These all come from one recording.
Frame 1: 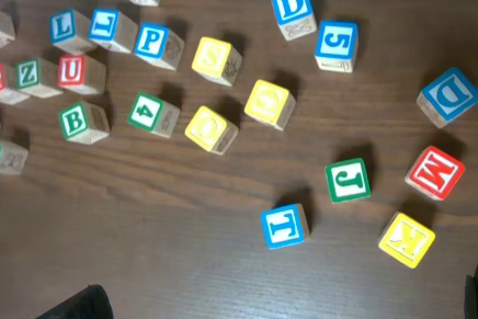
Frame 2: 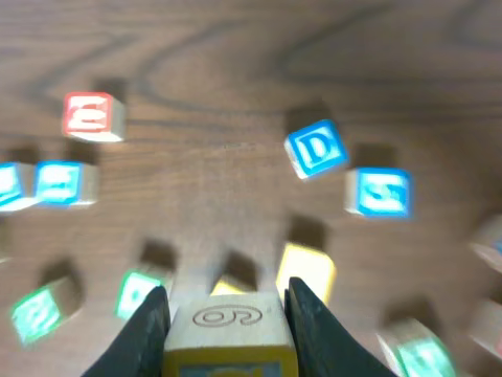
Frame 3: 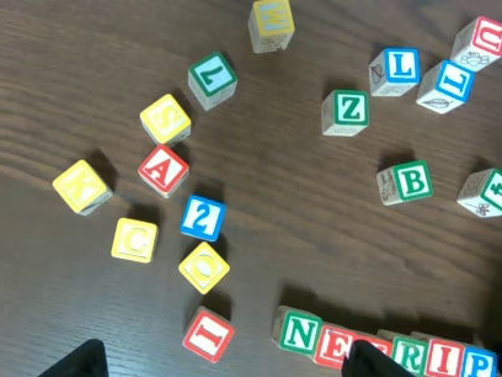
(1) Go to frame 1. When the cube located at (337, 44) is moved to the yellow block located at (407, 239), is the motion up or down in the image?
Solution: Down.
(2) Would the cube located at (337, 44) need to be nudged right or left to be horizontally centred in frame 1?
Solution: Left.
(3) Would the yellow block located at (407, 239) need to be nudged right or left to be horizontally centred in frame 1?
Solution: Left.
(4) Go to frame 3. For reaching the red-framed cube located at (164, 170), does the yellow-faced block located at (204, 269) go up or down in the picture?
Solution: Up.
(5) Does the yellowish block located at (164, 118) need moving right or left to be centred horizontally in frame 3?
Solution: Right.
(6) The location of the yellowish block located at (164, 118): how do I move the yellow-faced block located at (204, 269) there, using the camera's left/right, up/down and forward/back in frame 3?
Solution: Left 3.2 cm, up 11.7 cm, forward 0.6 cm.
